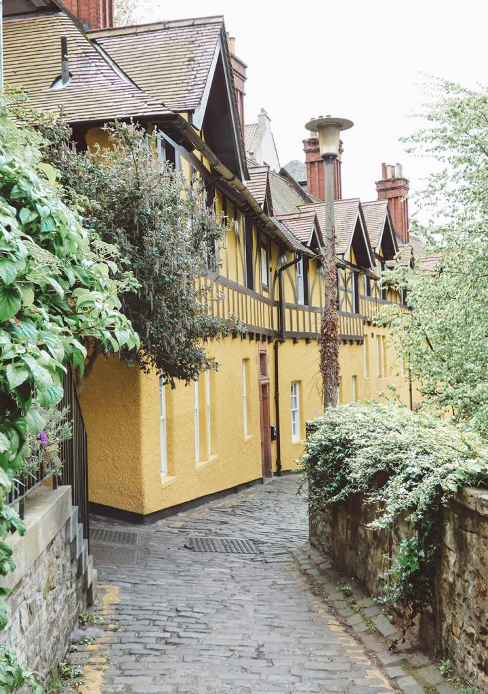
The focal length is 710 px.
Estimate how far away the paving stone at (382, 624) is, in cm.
602.3
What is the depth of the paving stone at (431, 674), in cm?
490.0
